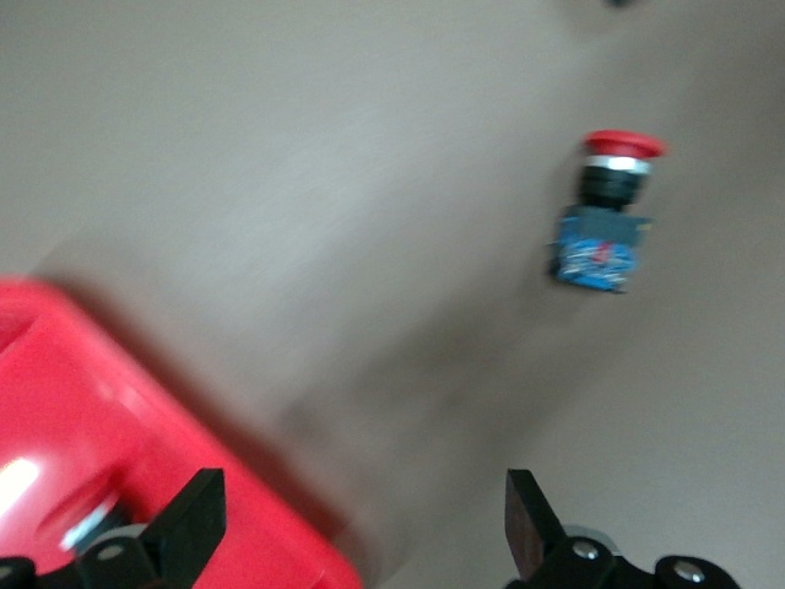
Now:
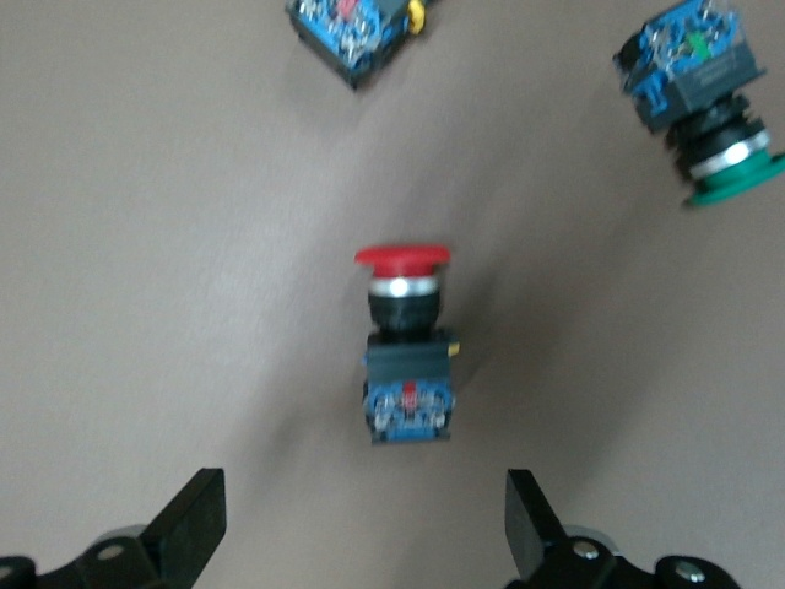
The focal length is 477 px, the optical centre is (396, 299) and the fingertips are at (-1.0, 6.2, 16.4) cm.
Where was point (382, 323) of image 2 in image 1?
[595, 189]
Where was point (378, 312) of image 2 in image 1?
[594, 180]
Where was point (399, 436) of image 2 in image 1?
[580, 282]
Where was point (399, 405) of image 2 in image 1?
[590, 258]
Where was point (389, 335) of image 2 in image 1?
[600, 200]
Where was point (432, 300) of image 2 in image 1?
[643, 181]
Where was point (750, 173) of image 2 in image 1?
out of view
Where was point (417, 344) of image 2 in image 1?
[621, 212]
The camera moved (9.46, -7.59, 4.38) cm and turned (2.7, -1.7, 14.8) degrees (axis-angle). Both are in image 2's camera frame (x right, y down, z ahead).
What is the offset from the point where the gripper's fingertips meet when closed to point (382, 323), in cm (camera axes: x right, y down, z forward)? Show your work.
Same point in image 1: (595, 189)
Lens distortion: small
Without the rotation = (595, 189) rotated by (-2.7, 1.7, -14.8) degrees = (577, 162)
Parallax in x = 577 - 382 = 195 px
Pixels from centre = 577 - 396 = 181 px
Depth = (focal length * move right - pixels from centre * move ahead) / parallax = (477 * 9.46 - 181 * 4.38) / 195 = (4512.42 - 792.78) / 195 = 3719.64 / 195 = 19.1 cm
Right of the camera = (x - centre x) * depth / focal length = (382 - 396) * 19.1 / 477 = -0.6 cm
Down from the camera = (y - centre y) * depth / focal length = (323 - 299) * 19.1 / 477 = 1.0 cm
Offset = (right, down, depth) - fingertips = (-0.6, 1.0, 19.1) - (-1.0, 6.2, 16.4) = (0.4, -5.2, 2.7) cm
Between the fingers? no
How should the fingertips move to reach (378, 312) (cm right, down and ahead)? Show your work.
Same point in image 1: (594, 180)
Lens distortion: small
Without the rotation = (594, 180) rotated by (-2.7, 1.7, -14.8) degrees = (574, 154)
Parallax in x = 574 - 378 = 196 px
Pixels from centre = 574 - 396 = 178 px
Depth = (focal length * move right - pixels from centre * move ahead) / parallax = (477 * 9.46 - 178 * 4.38) / 196 = (4512.42 - 779.64) / 196 = 3732.78 / 196 = 19.0 cm
Right of the camera = (x - centre x) * depth / focal length = (378 - 396) * 19.0 / 477 = -0.7 cm
Down from the camera = (y - centre y) * depth / focal length = (312 - 299) * 19.0 / 477 = 0.5 cm
Offset = (right, down, depth) - fingertips = (-0.7, 0.5, 19.0) - (-1.0, 6.2, 16.4) = (0.3, -5.7, 2.6) cm
Between the fingers? no
